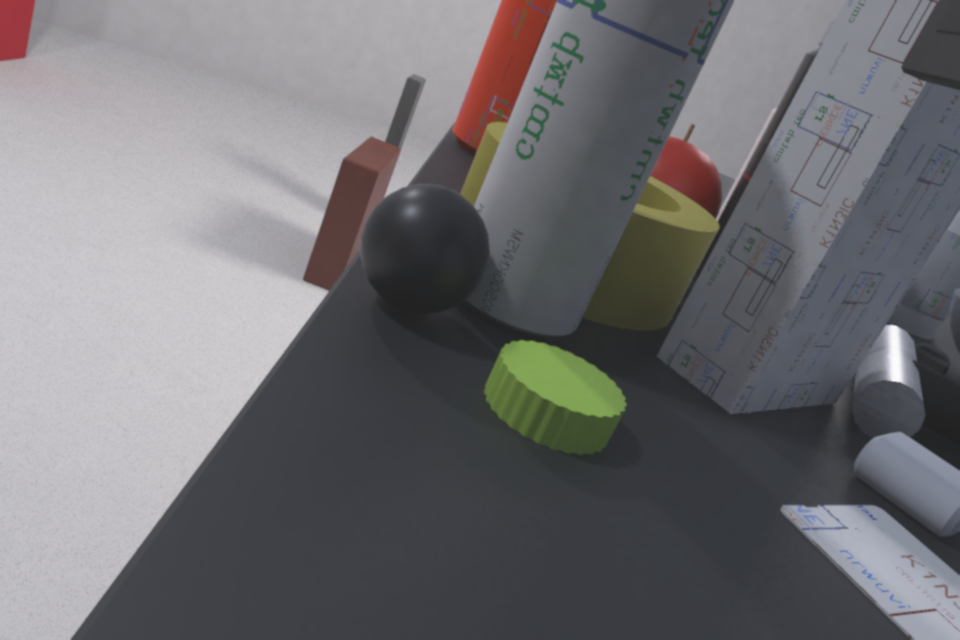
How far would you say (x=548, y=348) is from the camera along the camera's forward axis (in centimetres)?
26.6

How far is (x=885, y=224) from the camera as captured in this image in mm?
302

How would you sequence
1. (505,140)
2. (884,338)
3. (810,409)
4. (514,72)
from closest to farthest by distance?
1. (505,140)
2. (810,409)
3. (884,338)
4. (514,72)

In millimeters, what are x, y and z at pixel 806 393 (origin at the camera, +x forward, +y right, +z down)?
(344, 133, 30)

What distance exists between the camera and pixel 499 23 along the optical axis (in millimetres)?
522

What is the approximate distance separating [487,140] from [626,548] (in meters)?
0.206

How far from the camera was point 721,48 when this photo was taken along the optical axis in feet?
13.652

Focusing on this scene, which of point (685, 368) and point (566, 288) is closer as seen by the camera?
point (566, 288)

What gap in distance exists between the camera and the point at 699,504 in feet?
0.792

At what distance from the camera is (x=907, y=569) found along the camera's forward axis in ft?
0.831

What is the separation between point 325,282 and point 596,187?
1742 mm

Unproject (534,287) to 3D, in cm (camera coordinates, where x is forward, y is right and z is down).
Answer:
(28.9, 1.9, -1.1)

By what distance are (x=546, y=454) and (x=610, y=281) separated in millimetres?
124

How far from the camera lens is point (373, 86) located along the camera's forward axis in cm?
366.3

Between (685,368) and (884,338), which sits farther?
(884,338)

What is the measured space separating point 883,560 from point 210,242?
74.44 inches

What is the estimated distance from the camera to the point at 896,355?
381mm
